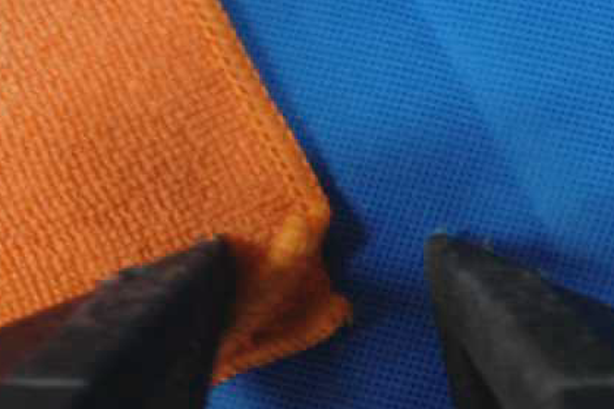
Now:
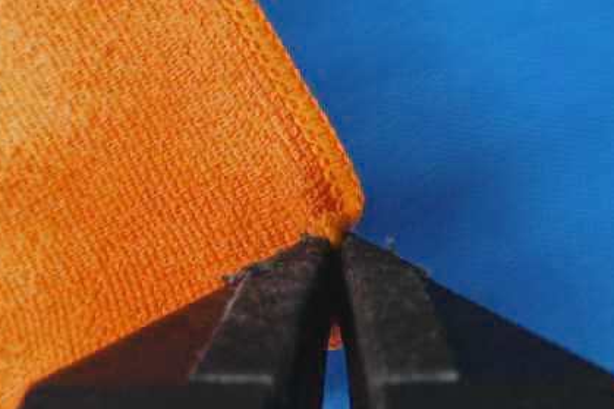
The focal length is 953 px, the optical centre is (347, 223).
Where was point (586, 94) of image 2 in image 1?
out of view
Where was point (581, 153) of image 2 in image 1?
out of view
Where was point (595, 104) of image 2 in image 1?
out of view
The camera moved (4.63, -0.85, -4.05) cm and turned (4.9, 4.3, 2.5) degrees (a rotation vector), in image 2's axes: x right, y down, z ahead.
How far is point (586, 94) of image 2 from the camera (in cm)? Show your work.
In image 1: out of view, so can't triangulate
Estimated depth ~ 23.7 cm
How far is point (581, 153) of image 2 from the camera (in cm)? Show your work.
In image 1: out of view, so can't triangulate
Estimated depth ~ 23.4 cm
